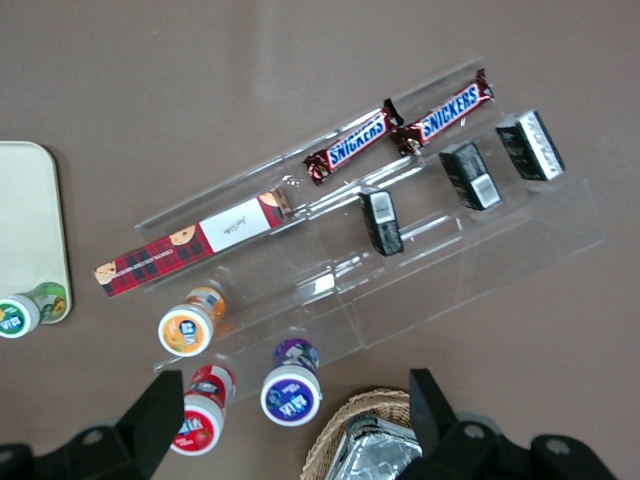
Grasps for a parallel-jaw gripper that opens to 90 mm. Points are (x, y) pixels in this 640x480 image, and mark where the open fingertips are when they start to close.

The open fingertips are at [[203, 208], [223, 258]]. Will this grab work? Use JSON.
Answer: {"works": true}

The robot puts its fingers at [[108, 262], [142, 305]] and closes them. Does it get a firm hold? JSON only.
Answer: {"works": false, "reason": "off_balance"}

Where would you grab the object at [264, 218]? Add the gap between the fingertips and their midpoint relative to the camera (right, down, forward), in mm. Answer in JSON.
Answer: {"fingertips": [[192, 217], [216, 259]], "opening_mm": 59, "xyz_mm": [-149, -2, 477]}

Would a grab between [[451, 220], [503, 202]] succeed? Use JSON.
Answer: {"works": false, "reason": "blocked"}

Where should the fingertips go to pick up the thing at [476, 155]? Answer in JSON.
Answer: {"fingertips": [[439, 198], [493, 154]]}

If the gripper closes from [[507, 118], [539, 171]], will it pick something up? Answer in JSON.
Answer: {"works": false, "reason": "finger_hits_object"}

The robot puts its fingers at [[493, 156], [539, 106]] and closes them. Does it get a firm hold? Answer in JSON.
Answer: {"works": true}

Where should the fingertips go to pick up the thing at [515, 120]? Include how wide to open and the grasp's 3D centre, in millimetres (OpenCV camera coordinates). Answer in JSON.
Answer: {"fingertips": [[498, 165], [550, 125]], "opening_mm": 70, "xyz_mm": [222, -106, 425]}

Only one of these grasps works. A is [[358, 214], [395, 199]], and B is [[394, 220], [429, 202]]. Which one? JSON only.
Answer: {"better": "A", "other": "finger_hits_object"}

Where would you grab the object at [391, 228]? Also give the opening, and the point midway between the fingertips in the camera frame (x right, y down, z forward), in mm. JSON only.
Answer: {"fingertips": [[359, 226], [401, 212]], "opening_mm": 50, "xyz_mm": [64, -24, 440]}

